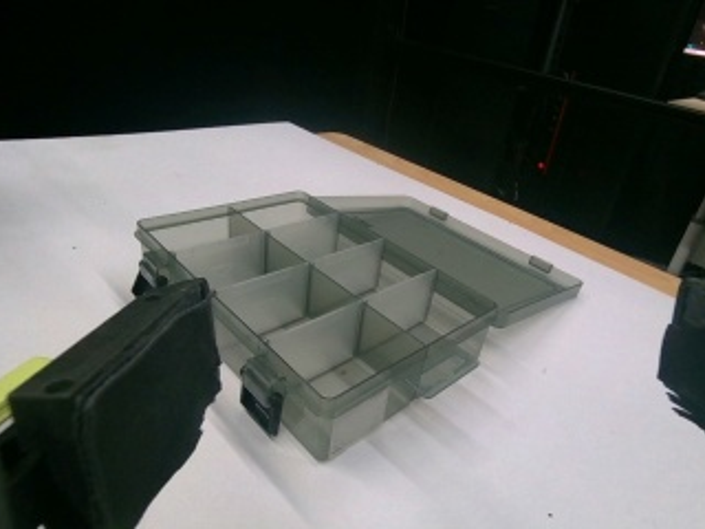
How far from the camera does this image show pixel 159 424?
7.1 centimetres

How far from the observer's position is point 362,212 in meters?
0.453

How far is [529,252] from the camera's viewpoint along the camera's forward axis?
1.434 ft

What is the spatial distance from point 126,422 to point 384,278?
282 millimetres

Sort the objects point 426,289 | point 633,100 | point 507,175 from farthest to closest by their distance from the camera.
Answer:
point 507,175
point 633,100
point 426,289

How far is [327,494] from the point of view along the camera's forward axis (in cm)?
20.6

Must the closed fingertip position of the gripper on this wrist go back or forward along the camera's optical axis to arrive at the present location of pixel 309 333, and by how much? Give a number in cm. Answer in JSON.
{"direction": "forward", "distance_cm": 13.5}

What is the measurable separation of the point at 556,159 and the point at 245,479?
5.482ft

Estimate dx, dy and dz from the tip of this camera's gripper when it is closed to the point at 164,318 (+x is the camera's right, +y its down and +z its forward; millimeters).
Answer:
(-48, 2, -36)

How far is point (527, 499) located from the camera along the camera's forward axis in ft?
0.695

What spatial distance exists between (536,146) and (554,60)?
0.296 meters

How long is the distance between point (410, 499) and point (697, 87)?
176.7 cm

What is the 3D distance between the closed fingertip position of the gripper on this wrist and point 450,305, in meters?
0.198

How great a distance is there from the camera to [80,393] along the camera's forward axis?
0.186 feet

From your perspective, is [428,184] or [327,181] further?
[428,184]

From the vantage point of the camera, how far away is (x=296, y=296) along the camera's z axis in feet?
0.969

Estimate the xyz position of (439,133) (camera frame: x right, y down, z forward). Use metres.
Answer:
(0.326, -0.486, 1.751)

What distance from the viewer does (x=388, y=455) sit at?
0.227 meters

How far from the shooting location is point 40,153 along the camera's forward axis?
0.495 m

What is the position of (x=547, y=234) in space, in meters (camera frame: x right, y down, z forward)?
(0.214, -0.033, 0.507)

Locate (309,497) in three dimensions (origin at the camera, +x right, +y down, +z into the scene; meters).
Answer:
(-0.018, 0.099, 0.205)

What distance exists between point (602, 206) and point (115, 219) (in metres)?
1.586

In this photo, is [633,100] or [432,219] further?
[633,100]

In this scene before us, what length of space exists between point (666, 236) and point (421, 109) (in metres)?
1.001

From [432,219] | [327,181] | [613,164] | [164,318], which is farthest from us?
[613,164]

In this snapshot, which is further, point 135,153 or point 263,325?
point 135,153

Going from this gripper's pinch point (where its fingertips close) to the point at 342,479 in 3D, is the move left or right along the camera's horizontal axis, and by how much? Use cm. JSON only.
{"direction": "left", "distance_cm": 2.3}
